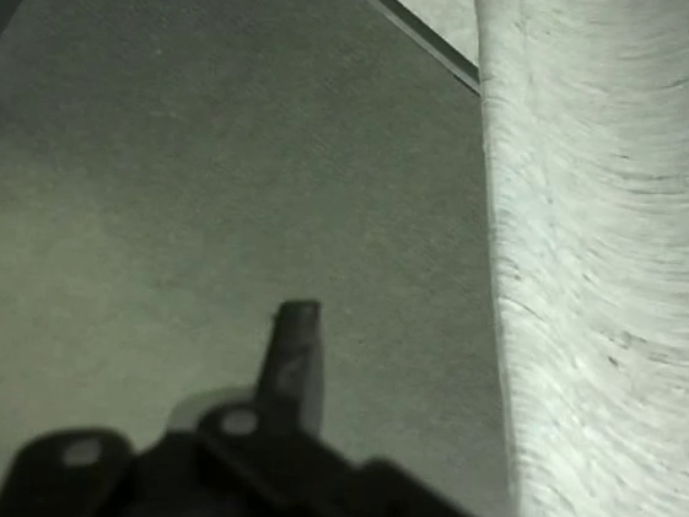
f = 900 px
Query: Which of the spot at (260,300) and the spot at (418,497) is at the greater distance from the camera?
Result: spot at (260,300)
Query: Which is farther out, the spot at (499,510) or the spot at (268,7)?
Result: spot at (499,510)
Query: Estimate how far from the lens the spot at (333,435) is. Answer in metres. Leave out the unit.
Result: 2.18
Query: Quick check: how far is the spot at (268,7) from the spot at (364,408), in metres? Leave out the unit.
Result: 0.97
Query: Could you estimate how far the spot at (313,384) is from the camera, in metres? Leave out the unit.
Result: 0.14
